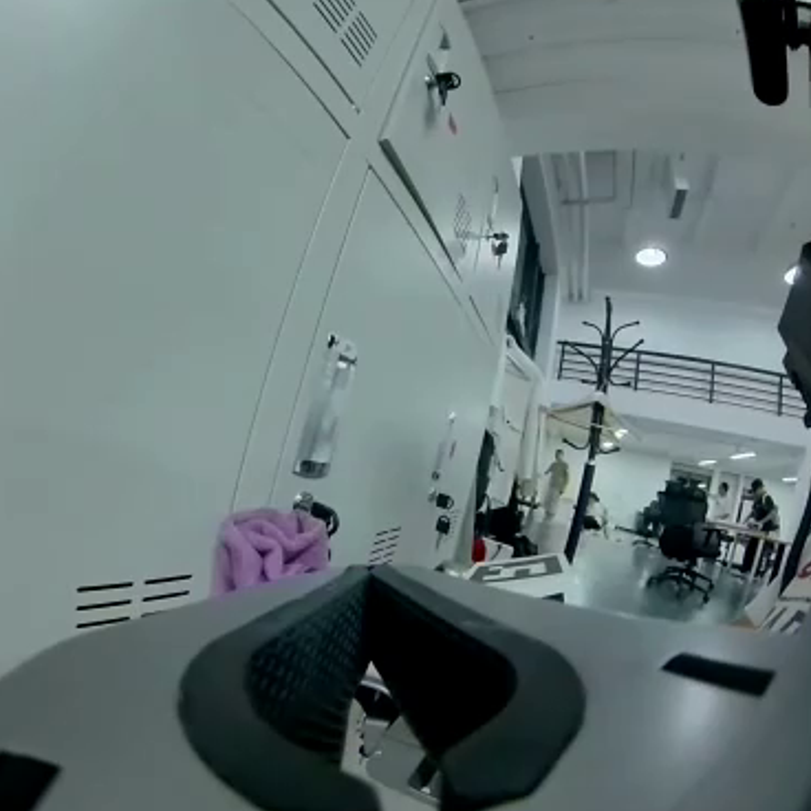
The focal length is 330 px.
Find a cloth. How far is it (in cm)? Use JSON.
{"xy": [269, 552], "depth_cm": 18.3}
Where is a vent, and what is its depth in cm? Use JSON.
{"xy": [133, 602], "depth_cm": 14.0}
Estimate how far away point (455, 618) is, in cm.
7.3
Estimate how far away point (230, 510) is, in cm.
19.0
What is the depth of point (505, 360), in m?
1.50
